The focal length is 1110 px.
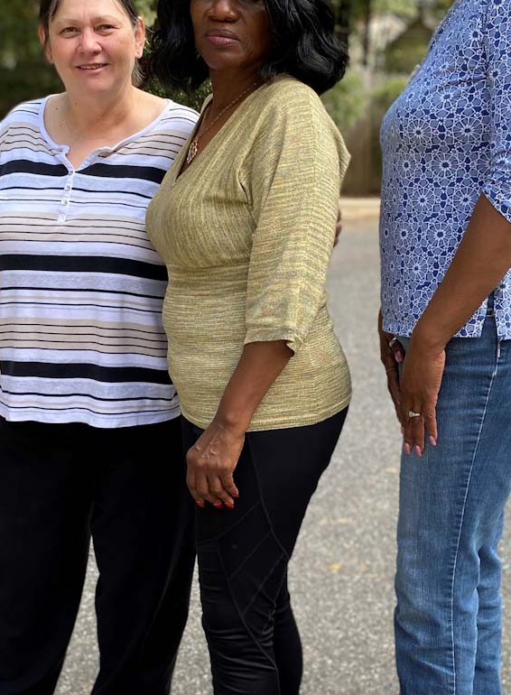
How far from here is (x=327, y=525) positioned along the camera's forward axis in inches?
166

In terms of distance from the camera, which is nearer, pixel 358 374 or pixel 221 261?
pixel 221 261

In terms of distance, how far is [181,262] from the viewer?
210 centimetres

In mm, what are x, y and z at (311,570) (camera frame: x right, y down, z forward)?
(194, 770, 3813)

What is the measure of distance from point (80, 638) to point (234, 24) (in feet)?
6.80

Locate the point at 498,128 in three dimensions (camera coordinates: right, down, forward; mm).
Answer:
(399, -359, 1833)

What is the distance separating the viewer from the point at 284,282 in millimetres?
1932

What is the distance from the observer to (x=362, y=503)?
4.42 meters

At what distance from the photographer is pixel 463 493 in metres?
2.07

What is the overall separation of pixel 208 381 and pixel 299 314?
262 mm

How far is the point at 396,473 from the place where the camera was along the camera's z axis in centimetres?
476

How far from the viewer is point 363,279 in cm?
888

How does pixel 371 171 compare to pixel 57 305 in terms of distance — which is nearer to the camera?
pixel 57 305

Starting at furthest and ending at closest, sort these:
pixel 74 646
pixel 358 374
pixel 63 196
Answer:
pixel 358 374 > pixel 74 646 > pixel 63 196

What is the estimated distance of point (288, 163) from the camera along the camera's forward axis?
1.94 metres

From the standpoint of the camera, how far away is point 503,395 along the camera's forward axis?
201 cm

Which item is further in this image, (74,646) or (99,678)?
(74,646)

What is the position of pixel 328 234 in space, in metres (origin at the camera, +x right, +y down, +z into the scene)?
(0.13, -0.20, 2.00)

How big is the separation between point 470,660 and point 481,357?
64 cm

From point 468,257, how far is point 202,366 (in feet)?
1.79

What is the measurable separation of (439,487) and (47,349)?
947 mm

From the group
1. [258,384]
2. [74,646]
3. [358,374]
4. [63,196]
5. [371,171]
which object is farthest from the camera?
[371,171]

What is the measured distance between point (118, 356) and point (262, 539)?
0.58 meters
